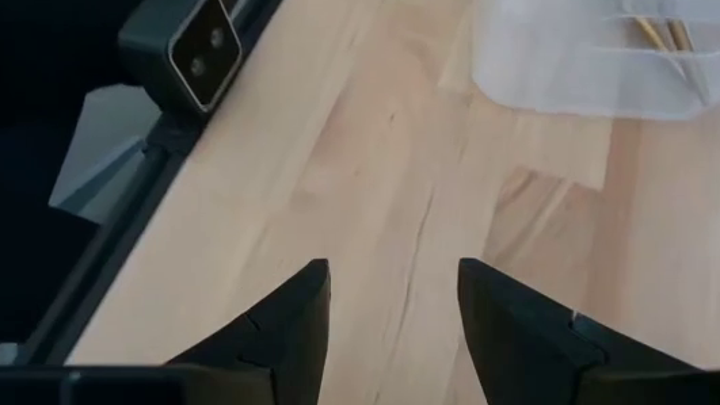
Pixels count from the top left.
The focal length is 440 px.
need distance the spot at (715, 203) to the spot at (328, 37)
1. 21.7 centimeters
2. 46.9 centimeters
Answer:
1. 21.7 centimeters
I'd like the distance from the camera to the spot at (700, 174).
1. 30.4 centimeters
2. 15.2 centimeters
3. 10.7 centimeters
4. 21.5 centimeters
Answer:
4. 21.5 centimeters
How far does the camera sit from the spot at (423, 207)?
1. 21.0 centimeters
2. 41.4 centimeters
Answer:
1. 21.0 centimeters
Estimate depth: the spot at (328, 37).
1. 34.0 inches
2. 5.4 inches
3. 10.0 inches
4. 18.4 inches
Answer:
3. 10.0 inches
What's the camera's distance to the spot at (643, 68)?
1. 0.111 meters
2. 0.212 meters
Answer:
2. 0.212 meters
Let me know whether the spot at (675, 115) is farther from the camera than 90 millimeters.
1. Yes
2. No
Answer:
1. Yes
